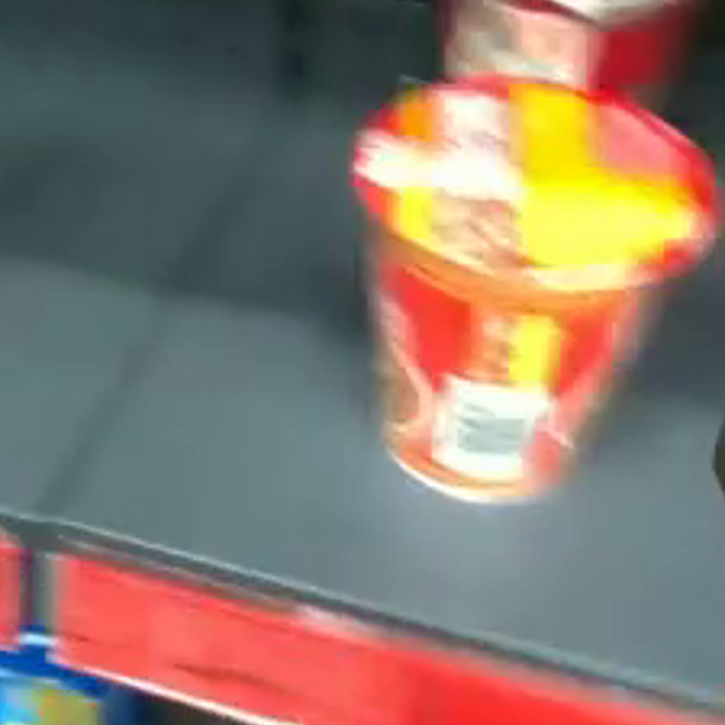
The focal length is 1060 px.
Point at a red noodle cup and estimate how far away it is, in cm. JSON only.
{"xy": [513, 169], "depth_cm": 29.0}
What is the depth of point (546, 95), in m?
0.311
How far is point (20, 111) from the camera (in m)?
0.512
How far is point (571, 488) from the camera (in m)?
0.351
